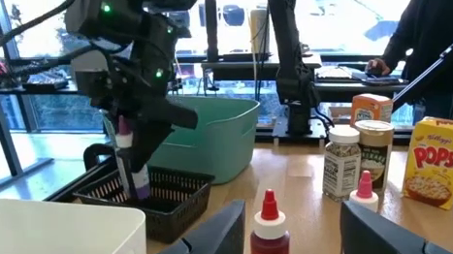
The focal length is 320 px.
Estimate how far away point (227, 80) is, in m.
1.234
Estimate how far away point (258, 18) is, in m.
1.507
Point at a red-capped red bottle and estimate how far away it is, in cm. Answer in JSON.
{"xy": [270, 235], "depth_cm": 26.4}
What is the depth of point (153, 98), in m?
0.393
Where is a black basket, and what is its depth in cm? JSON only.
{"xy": [168, 219], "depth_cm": 37.0}
